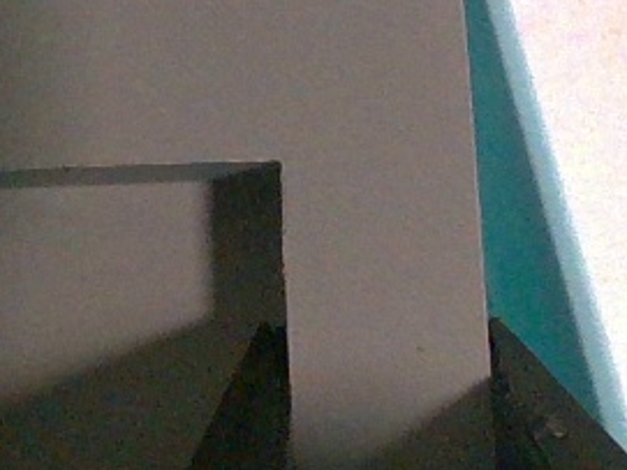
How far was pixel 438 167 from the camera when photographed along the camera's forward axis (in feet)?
0.289

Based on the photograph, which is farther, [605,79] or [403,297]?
[605,79]

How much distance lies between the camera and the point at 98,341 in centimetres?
10.3

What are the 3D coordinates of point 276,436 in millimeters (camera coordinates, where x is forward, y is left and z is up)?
(82, 3, -17)

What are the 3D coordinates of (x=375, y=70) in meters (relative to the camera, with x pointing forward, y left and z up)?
(0.089, -0.006, 0.016)

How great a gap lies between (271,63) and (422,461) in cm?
3.9

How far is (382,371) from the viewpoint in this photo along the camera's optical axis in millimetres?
86

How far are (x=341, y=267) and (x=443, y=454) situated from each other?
19mm

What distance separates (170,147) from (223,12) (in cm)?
1.4

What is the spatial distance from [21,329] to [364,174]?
0.044 metres

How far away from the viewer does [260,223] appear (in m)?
0.103

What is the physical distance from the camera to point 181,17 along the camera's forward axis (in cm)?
8.9

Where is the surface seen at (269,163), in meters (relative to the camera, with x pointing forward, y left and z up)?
(0.090, 0.004, 0.007)

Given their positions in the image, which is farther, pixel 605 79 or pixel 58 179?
pixel 605 79

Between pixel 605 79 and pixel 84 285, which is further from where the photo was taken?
pixel 605 79

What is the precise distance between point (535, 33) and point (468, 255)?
7.28 inches

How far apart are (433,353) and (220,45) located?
0.116 ft

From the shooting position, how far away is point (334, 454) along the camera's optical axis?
8.6 centimetres

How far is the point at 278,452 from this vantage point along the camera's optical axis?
0.081 m

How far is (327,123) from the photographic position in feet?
0.289

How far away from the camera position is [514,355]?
0.092 m
